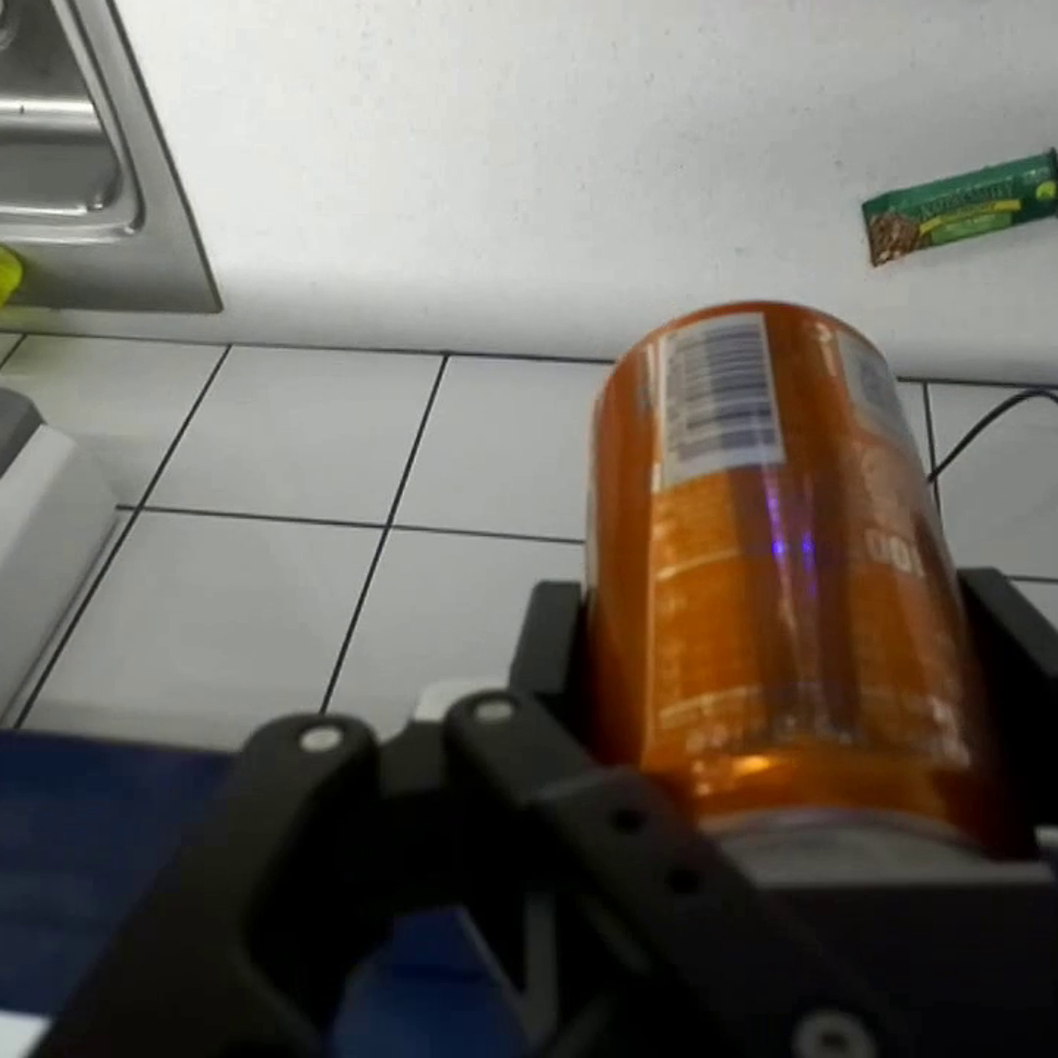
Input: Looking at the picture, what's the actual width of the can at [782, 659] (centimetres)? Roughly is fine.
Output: From the image, the width of the can at [782, 659] is estimated at 5 cm.
